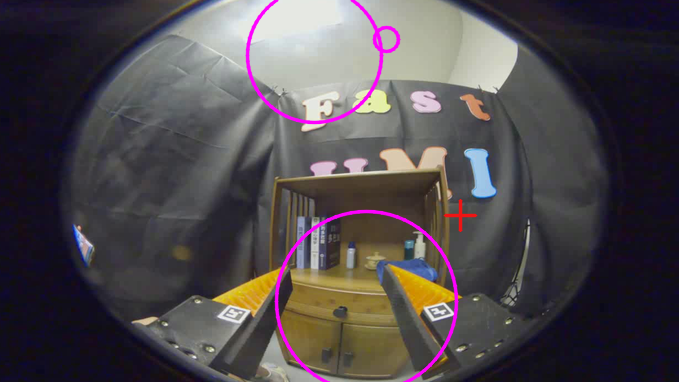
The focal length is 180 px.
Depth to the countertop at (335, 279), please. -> about 550 millimetres
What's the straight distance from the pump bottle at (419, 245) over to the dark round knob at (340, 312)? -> about 425 millimetres
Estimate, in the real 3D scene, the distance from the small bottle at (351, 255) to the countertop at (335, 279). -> about 171 millimetres
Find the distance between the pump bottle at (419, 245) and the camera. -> about 635 millimetres
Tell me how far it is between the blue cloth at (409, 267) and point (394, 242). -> about 257 millimetres
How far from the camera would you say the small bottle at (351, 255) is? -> about 705 millimetres
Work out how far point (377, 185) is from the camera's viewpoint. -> about 640 millimetres
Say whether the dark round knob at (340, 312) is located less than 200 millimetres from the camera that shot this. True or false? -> false
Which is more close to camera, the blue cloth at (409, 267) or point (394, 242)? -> the blue cloth at (409, 267)
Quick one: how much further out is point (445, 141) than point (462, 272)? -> about 202 millimetres
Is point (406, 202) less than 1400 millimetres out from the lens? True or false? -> true
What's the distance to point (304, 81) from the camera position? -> about 1268 millimetres
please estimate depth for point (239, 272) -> about 693 millimetres
